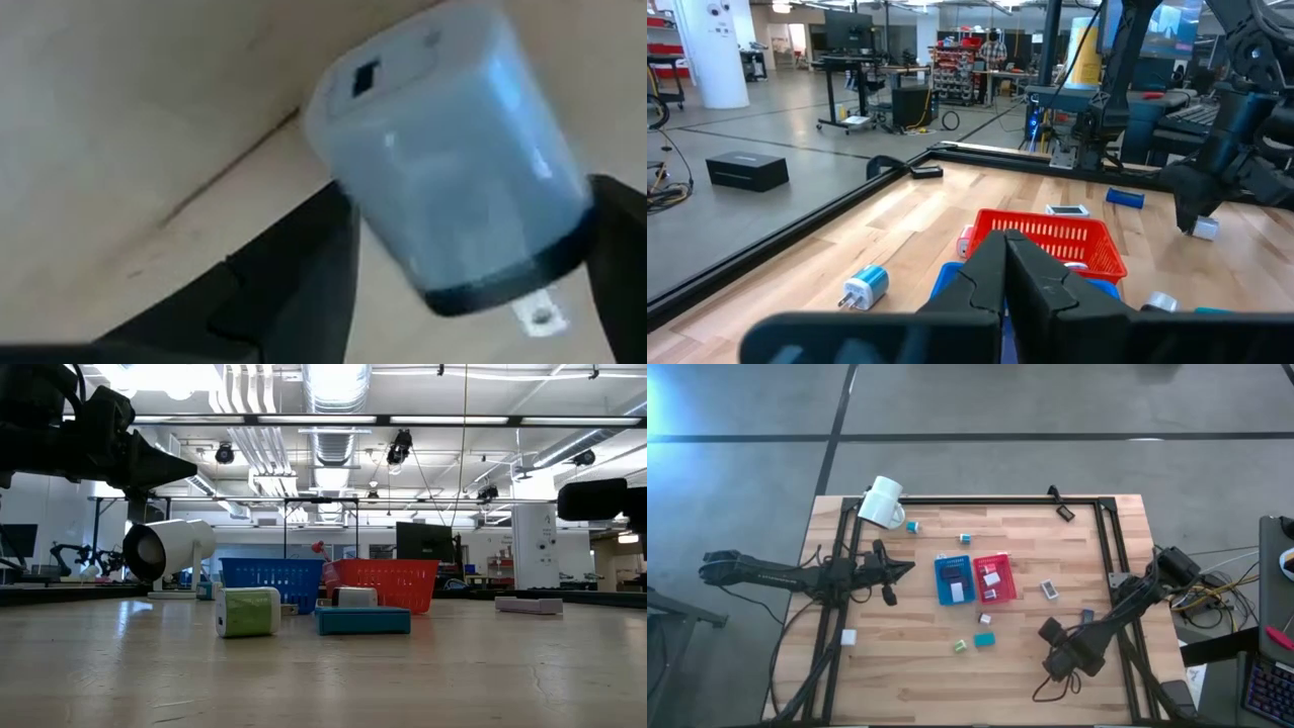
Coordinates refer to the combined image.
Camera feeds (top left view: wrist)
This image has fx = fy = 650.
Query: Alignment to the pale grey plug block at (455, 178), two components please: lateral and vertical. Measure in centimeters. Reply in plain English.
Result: Roughly 0.6 cm to the left and 1.4 cm up.
